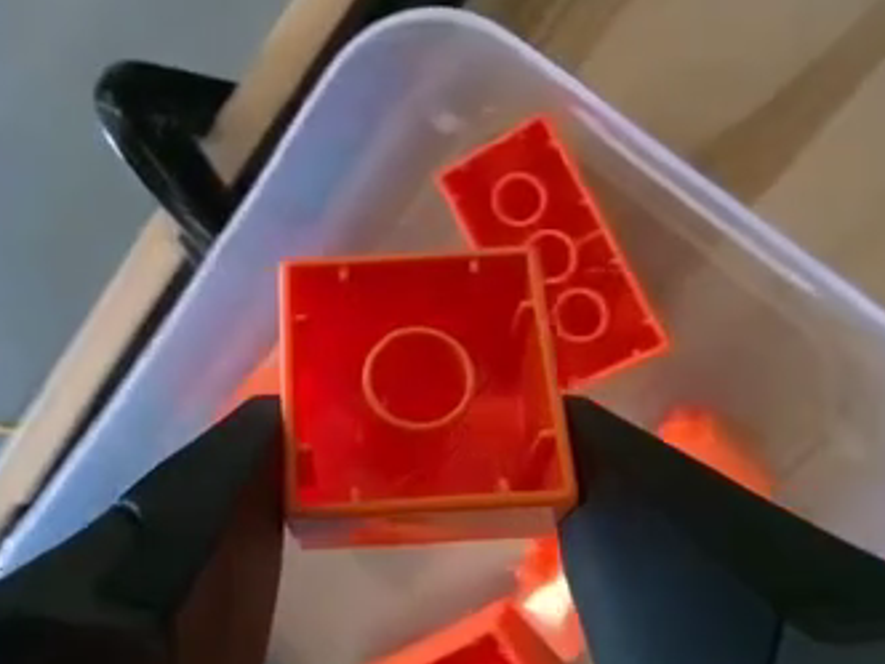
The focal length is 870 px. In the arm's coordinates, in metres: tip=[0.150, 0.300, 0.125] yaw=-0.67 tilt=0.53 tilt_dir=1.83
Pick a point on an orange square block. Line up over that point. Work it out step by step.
Orange square block: at (422, 390)
Spot straight below the gripper: (429, 441)
Error right in the image ≈ 0.002 m
Error up in the image ≈ 0.008 m
Image right, in the arm's axes = (cos(yaw), sin(yaw)) = (cos(-0.67), sin(-0.67)) = (0.784, -0.621)
Image up, in the arm's axes = (-sin(yaw), cos(yaw)) = (0.621, 0.784)
Move = error right * image right + error up * image up = 0.002 * (0.784, -0.621) + 0.008 * (0.621, 0.784) = (0.007, 0.005) m
Target = tip + move = (0.150, 0.300) + (0.007, 0.005) = (0.157, 0.305) m
Distance to move = sqrt(0.007^2 + 0.005^2) = 0.009 m
Lined up before moving (within 0.02 m)? 0.009 < 0.02, so yes
